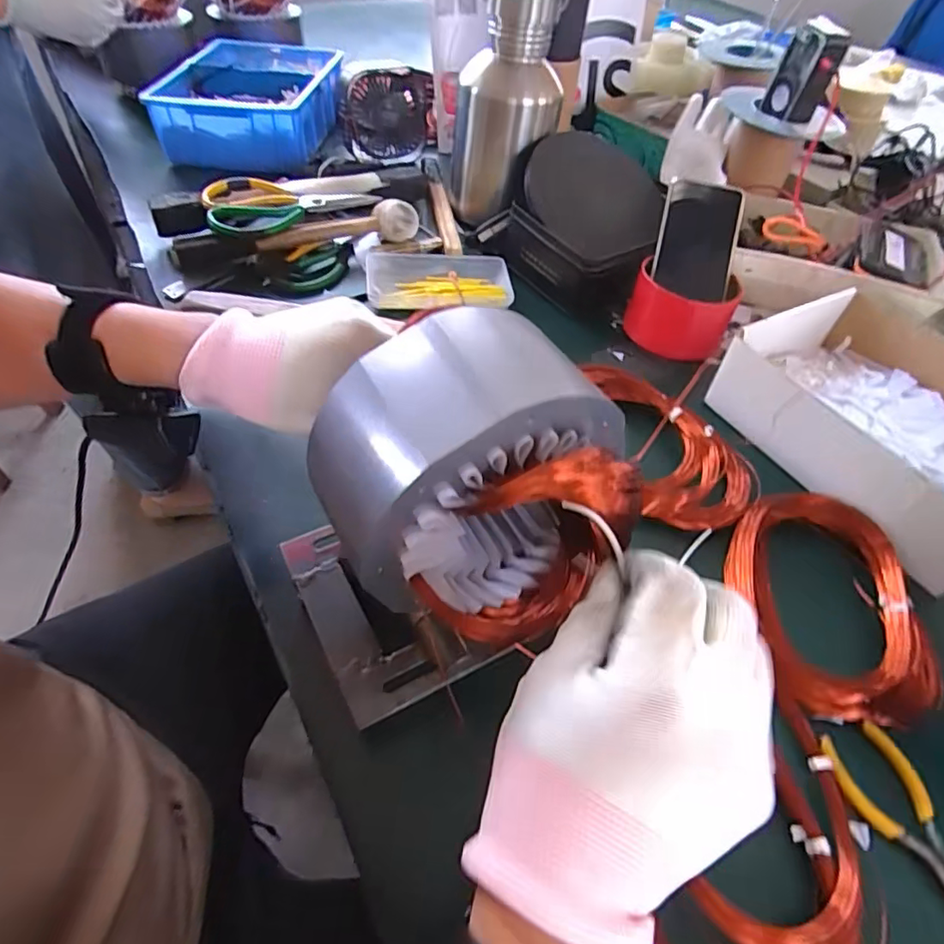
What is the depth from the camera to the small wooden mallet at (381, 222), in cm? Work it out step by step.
Edges: (256, 241), (417, 232)
True size across the line of sight ≈ 18.4 cm
Apparent size = √((417 - 256)² + (241 - 232)²) = 161 px
Focal length ≈ 560 px
Distance = focal length · true size / apparent size = 560 · 18.4 / 161 = 64.0 cm
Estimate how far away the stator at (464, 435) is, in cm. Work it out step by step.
Edges: (357, 580), (574, 363)
True size across the line of sight ≈ 15.7 cm
Apparent size = √((574 - 357)² + (580 - 363)²) = 307 px
Distance = focal length · true size / apparent size = 560 · 15.7 / 307 = 28.6 cm
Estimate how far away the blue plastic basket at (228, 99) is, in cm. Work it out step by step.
Edges: (139, 99), (338, 99)
True size across the line of sight ≈ 29.9 cm
Apparent size = 338 - 139 = 199 px
Distance = focal length · true size / apparent size = 560 · 29.9 / 199 = 84.1 cm
